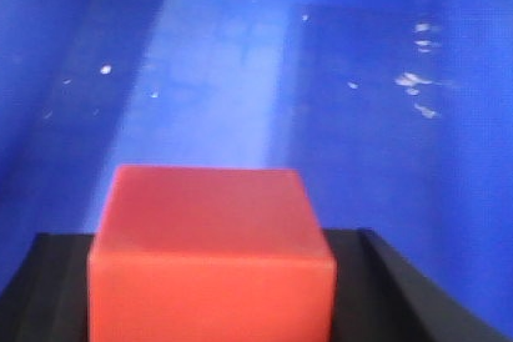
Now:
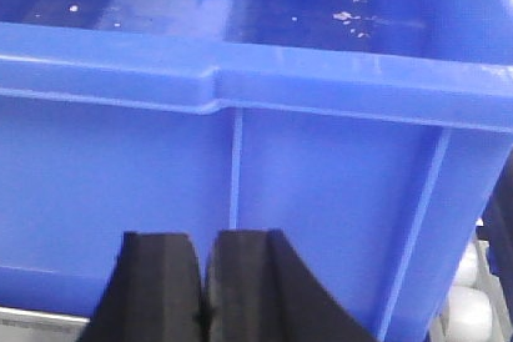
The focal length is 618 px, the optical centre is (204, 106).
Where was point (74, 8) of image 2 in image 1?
[106, 69]
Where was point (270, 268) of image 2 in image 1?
on the gripper
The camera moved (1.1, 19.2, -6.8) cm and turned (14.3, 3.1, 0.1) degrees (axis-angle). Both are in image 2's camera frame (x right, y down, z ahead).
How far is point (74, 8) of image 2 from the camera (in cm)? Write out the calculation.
In image 1: (106, 69)
Lens distortion: small
Without the rotation = (106, 69) rotated by (-14.3, -3.1, -0.1) degrees = (69, 225)
Parallax in y = 225 - 8 = 217 px
Pixels from centre = 225 - 106 = 119 px
Depth = (focal length · move down - pixels from centre · move ahead) / parallax = (618 · 19.2 - 119 · (-6.8)) / 217 = (11865.6 - (-809.2)) / 217 = 12674.8 / 217 = 58.4 cm
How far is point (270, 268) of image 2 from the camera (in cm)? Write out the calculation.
In image 1: it moves with the camera, so can't triangulate
Depth ≈ 10.2 cm
